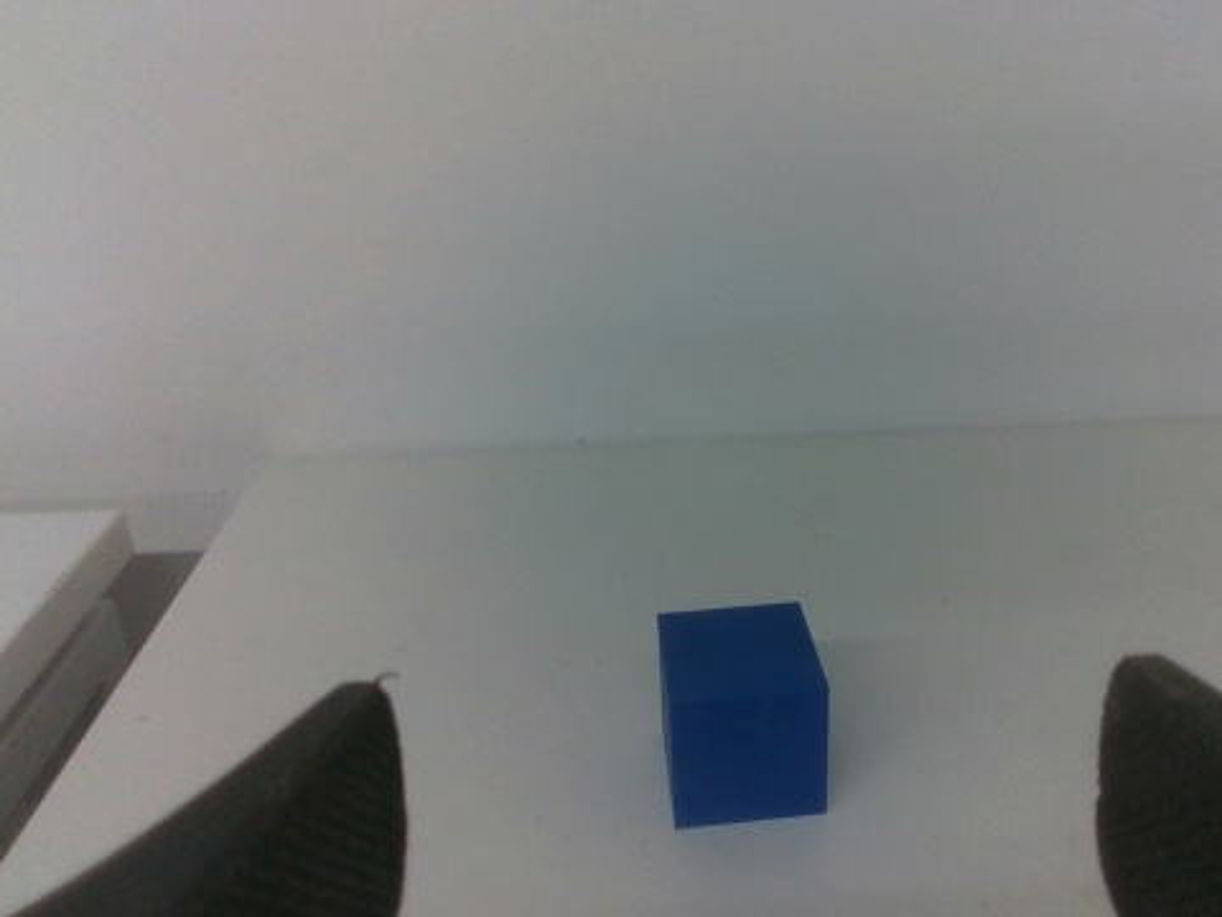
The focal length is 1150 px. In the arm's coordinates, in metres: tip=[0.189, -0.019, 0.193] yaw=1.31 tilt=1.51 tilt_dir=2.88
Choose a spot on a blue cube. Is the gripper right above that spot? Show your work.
Blue cube: at (744, 714)
Where the gripper would land: below the picture
Offset right in the picture ≈ 0.006 m
Offset up in the picture ≈ 0.191 m
Picture right, in the arm's axes = (cos(yaw), sin(yaw)) = (cos(1.31), sin(1.31)) = (0.258, 0.966)
Picture up, in the arm's axes = (-sin(yaw), cos(yaw)) = (-0.966, 0.258)
Move = offset right * picture right + offset up * picture up = 0.006 * (0.258, 0.966) + 0.191 * (-0.966, 0.258) = (-0.183, 0.055) m
Goal = tip + move = (0.189, -0.019) + (-0.183, 0.055) = (0.006, 0.036) m
Distance to move = sqrt((-0.183)^2 + 0.055^2) = 0.191 m
Lined up (within 0.02 m)? 0.191 >= 0.02, so no
